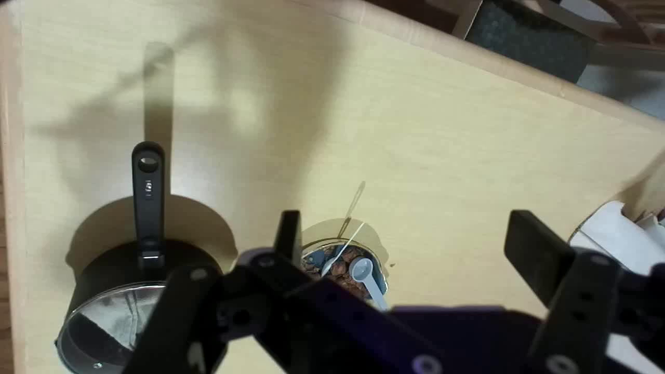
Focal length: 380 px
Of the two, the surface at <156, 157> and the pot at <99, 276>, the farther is the pot at <99, 276>.
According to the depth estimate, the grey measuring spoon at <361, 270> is 0.650 m from the camera.
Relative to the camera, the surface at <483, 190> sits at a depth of 0.682 m.
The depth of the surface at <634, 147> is 0.745 m.
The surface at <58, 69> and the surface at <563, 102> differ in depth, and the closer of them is the surface at <58, 69>.
